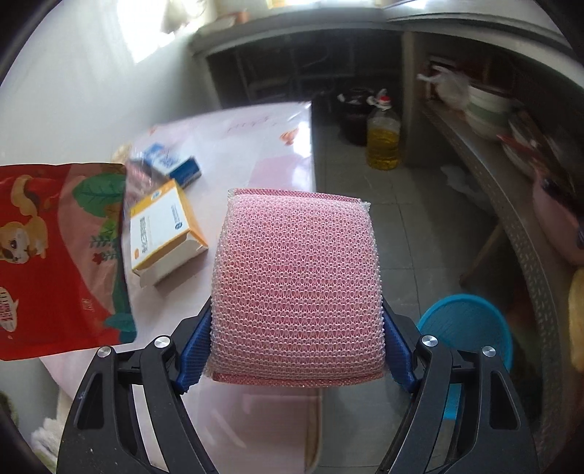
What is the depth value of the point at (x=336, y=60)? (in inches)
39.8 inches
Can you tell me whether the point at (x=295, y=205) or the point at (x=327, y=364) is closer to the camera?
the point at (x=327, y=364)
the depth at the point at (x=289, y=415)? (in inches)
4.4 inches
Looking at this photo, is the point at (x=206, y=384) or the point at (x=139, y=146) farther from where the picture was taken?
the point at (x=139, y=146)
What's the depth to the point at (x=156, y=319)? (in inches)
6.6 inches
